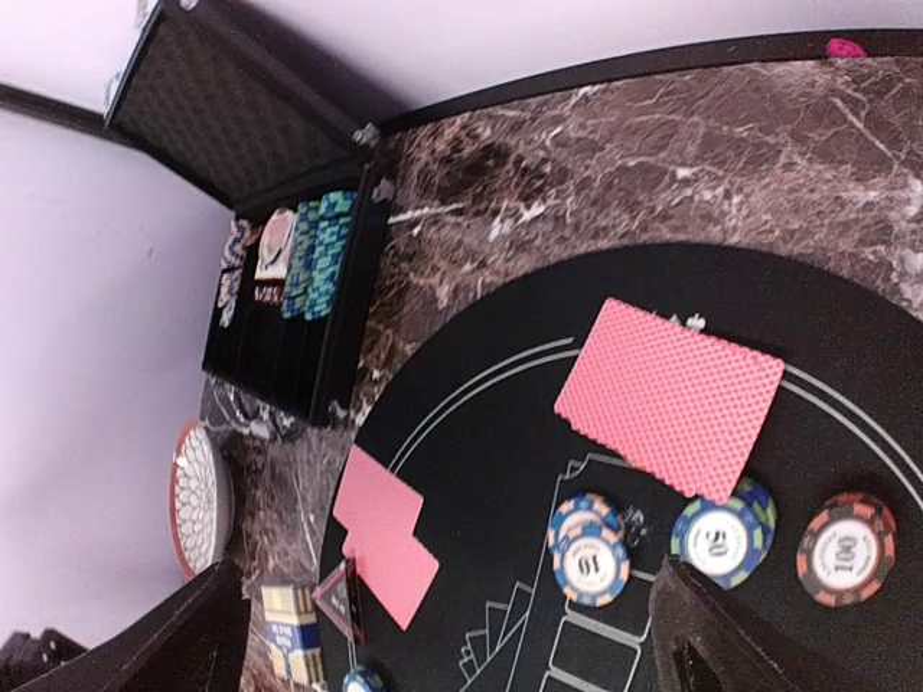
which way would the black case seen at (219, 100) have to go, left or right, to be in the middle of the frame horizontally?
right
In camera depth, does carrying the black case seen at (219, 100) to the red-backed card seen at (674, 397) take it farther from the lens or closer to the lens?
closer
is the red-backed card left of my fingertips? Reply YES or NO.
NO
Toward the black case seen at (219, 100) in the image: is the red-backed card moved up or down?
up
